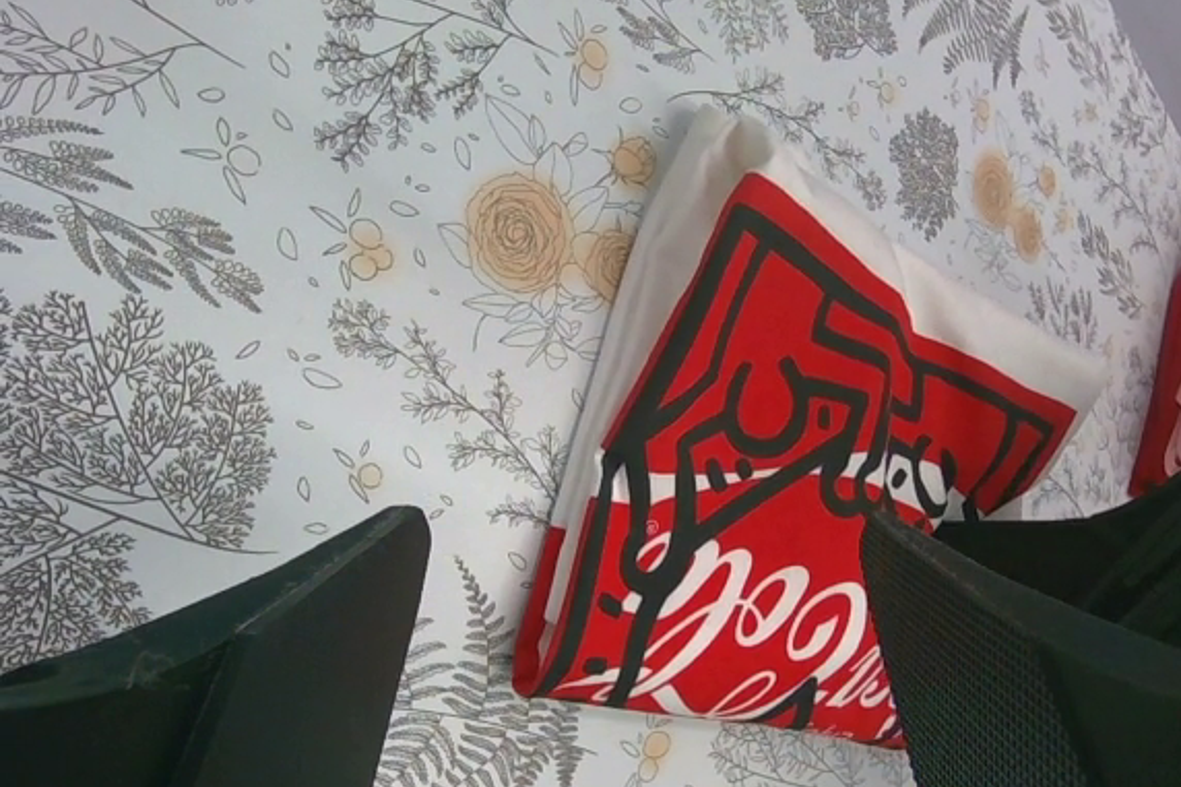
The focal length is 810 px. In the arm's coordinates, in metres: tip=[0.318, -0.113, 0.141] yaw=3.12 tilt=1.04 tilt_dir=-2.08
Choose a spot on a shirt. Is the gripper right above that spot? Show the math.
Shirt: pixel (785, 488)
Going straight down, the gripper lands at: (388, 487)
Gap right in the picture ~ 0.139 m
Gap up in the picture ~ -0.004 m
Picture right, in the arm's axes = (cos(yaw), sin(yaw)) = (cos(3.12), sin(3.12)) = (-1.000, 0.022)
Picture up, in the arm's axes = (-sin(yaw), cos(yaw)) = (-0.022, -1.000)
Move = gap right * picture right + gap up * picture up = 0.139 * (-1.000, 0.022) + (-0.004) * (-0.022, -1.000) = (-0.139, 0.007) m
Goal = tip + move = (0.318, -0.113) + (-0.139, 0.007) = (0.179, -0.106) m
Length of the move = sqrt((-0.139)**2 + 0.007**2) = 0.139 m
Lined up (within 0.02 m)? 0.139 >= 0.02, so no
